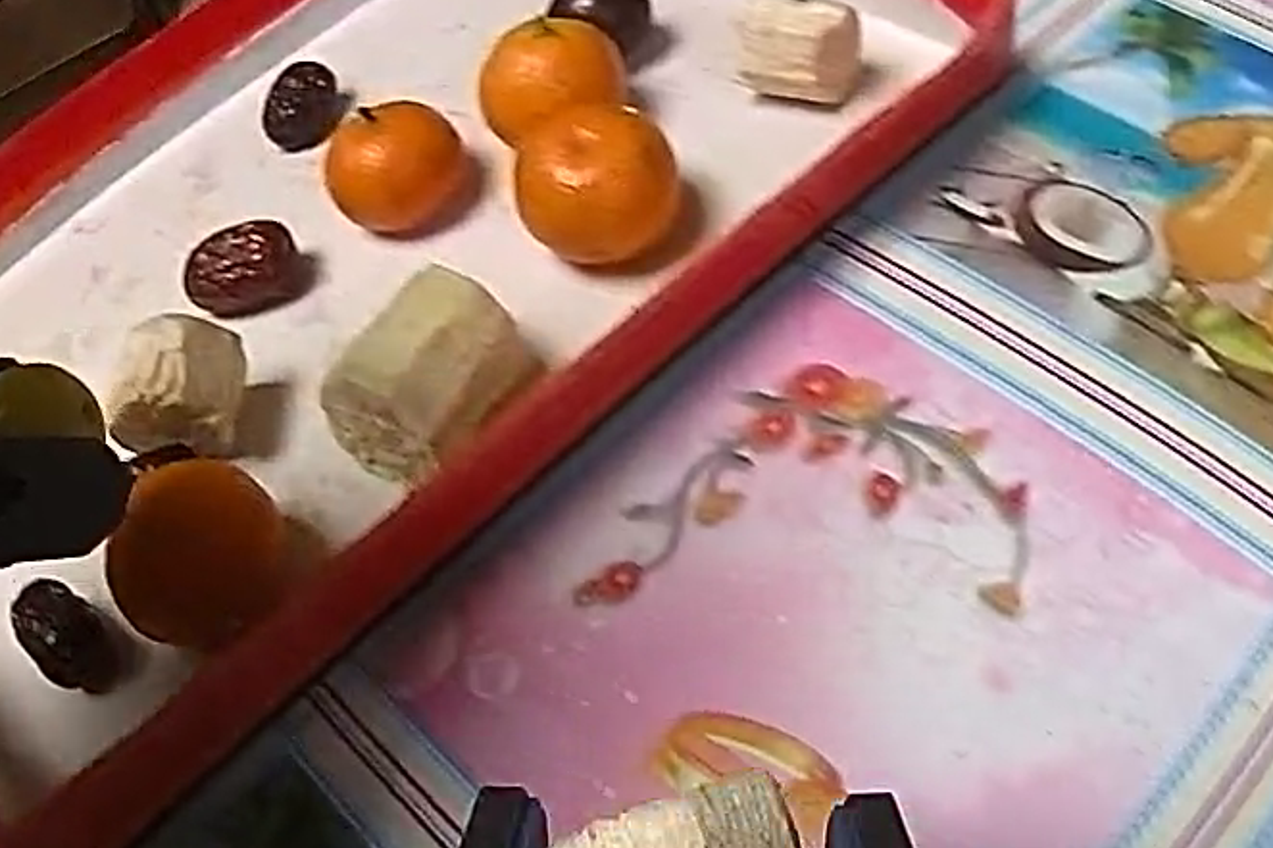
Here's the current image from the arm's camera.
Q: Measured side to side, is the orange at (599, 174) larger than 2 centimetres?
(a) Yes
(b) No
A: a
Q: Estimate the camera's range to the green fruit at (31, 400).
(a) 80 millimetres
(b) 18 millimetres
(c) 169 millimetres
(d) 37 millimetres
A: c
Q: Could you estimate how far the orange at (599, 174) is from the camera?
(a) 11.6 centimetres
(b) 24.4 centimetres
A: b
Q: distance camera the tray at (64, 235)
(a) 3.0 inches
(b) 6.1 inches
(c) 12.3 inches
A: c
